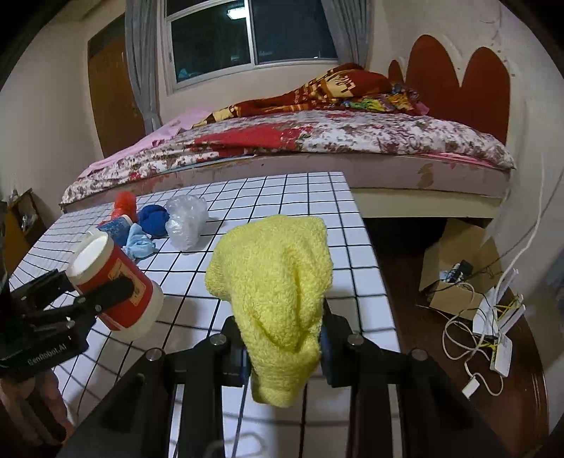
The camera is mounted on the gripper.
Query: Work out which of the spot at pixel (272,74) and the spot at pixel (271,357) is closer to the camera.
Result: The spot at pixel (271,357)
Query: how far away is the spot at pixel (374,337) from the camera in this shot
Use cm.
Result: 15.8 cm
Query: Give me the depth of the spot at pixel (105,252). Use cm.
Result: 11.8 cm
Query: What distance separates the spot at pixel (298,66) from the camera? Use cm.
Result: 142.1 cm
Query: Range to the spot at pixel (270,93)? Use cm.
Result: 156.8 cm
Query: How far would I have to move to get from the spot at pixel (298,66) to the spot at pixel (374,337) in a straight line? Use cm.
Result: 205.2 cm
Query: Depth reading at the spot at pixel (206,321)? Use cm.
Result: 19.3 cm
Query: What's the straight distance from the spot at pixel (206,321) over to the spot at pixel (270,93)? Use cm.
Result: 195.2 cm
